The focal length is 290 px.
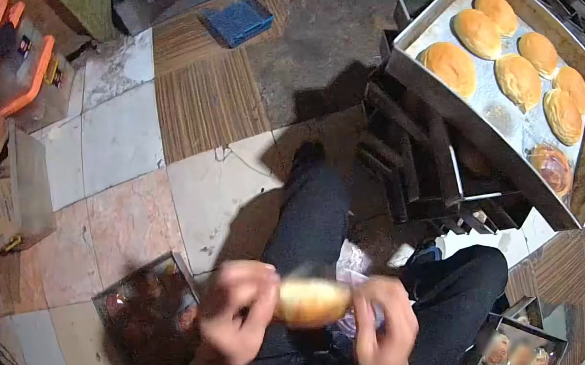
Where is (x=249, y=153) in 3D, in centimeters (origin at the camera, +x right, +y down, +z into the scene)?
(-14.4, -9.5, 96.0)

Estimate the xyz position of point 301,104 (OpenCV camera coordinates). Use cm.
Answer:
(3.2, -26.9, 98.8)

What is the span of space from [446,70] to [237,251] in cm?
74.7

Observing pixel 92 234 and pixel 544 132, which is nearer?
pixel 544 132

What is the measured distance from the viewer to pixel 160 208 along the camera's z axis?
0.926 metres

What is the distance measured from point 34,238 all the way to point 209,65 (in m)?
1.059

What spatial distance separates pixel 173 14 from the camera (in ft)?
3.562

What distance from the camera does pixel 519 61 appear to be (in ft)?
1.215

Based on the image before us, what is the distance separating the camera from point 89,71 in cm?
107.8

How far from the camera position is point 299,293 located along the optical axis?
0.802 ft

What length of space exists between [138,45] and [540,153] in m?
1.449

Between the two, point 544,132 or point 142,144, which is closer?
point 544,132

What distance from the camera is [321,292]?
245 millimetres

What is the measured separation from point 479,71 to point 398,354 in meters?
0.451

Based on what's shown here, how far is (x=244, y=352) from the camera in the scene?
23.4cm

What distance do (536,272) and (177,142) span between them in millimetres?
1446

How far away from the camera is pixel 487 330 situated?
1.900ft

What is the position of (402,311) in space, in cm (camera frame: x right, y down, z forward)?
(9.8, 11.7, 23.3)

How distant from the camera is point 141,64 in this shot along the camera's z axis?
1.069 metres

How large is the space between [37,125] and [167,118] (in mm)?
752
